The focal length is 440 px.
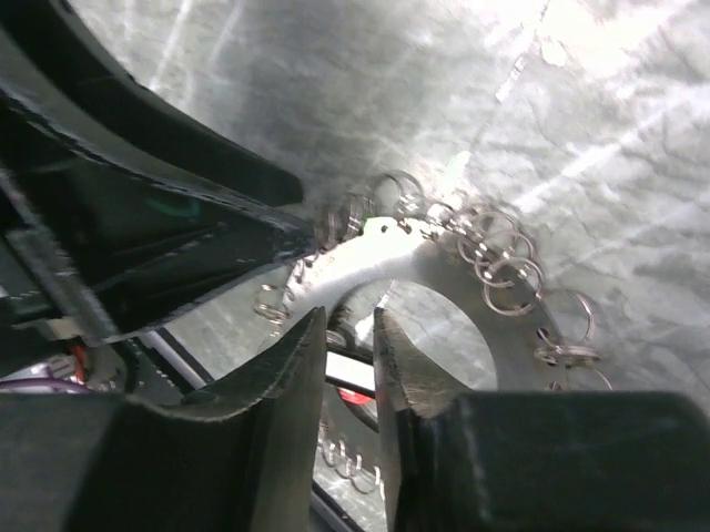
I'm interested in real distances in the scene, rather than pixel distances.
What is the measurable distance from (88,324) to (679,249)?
19.5cm

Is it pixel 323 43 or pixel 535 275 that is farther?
pixel 323 43

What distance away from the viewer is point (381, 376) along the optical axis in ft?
0.305

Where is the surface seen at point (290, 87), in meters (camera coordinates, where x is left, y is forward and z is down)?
(0.034, 0.201, -0.082)

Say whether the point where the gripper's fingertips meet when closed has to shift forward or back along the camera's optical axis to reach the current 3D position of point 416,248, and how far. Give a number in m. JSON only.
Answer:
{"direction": "forward", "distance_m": 0.038}

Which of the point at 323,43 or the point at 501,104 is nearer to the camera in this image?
the point at 501,104

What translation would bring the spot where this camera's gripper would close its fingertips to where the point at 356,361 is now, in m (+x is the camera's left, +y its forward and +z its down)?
(-0.002, 0.065, 0.030)

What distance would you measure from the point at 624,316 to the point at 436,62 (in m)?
0.114

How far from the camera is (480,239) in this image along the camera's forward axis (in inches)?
6.76

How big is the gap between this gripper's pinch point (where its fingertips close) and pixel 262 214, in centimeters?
5.0

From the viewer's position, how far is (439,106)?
16.7 cm

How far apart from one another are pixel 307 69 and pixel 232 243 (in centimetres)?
8.8

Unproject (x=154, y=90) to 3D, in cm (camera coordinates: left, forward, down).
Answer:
(12.1, 25.1, -10.1)

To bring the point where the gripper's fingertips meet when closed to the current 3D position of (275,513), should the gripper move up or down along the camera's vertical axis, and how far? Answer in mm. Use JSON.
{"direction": "down", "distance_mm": 25}

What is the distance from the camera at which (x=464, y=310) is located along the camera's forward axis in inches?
7.22

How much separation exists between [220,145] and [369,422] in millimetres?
154

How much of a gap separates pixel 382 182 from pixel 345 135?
2.7cm

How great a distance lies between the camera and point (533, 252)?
0.162 metres

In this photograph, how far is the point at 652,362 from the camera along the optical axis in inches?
5.93

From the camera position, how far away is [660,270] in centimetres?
14.2

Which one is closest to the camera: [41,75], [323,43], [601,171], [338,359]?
[41,75]

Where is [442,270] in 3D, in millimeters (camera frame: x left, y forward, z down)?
(-33, 184, 3)

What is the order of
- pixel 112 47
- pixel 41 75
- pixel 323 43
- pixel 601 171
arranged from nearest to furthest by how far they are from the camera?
pixel 41 75 < pixel 601 171 < pixel 323 43 < pixel 112 47

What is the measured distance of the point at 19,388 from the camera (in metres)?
0.344

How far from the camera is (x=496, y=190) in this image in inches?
6.44

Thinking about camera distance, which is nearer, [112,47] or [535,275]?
[535,275]
